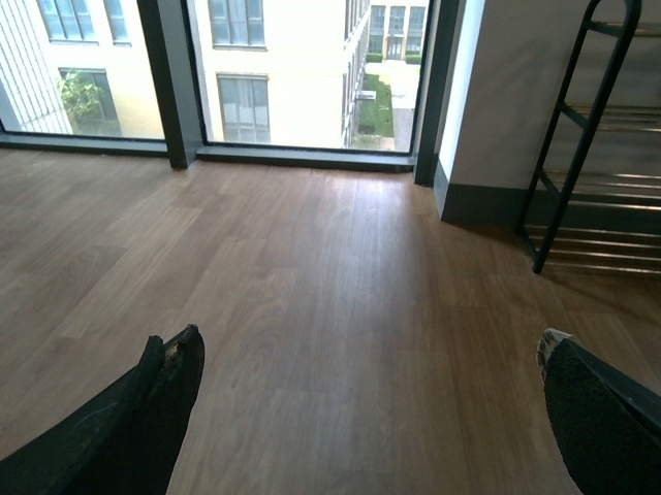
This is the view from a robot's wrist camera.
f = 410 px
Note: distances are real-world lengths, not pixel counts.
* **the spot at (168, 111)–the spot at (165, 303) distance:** 84.9 cm.
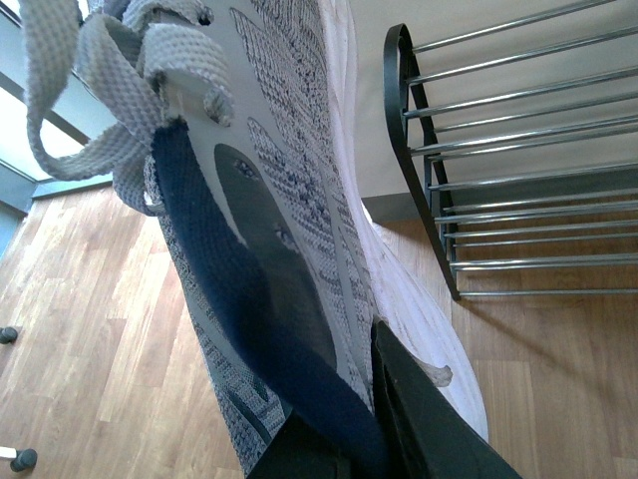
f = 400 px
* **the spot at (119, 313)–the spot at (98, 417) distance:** 33.2 cm.
